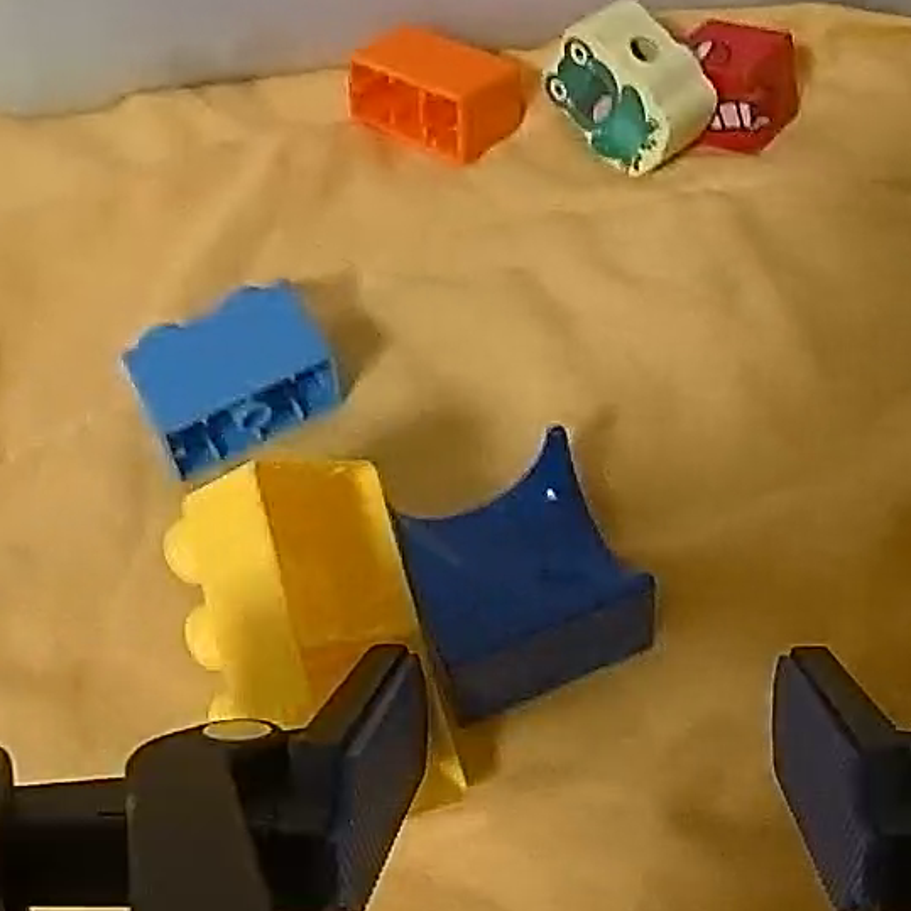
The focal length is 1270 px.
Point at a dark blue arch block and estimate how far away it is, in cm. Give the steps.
Position in the image: (524, 587)
Edges: (479, 506), (573, 680)
Span in the image = sqrt((573 - 479)^2 + (680 - 506)^2) = 198 px
Actual span ≈ 2.7 cm
Depth = focal length * actual span / span in the image = 1270 * 2.7 / 198 = 17.3 cm
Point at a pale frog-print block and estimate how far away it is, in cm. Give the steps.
Position in the image: (629, 88)
Edges: (581, 20), (679, 153)
Span in the image = sqrt((679 - 581)^2 + (153 - 20)^2) = 165 px
Actual span ≈ 3.2 cm
Depth = focal length * actual span / span in the image = 1270 * 3.2 / 165 = 24.6 cm
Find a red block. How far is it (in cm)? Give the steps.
Position in the image: (747, 83)
Edges: (738, 23), (756, 152)
Span in the image = sqrt((756 - 738)^2 + (152 - 23)^2) = 130 px
Actual span ≈ 2.6 cm
Depth = focal length * actual span / span in the image = 1270 * 2.6 / 130 = 25.4 cm
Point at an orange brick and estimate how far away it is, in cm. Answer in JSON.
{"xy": [435, 92], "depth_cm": 23.4}
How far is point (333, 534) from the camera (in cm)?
14.8
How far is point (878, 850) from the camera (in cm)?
9.6
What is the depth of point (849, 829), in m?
0.100
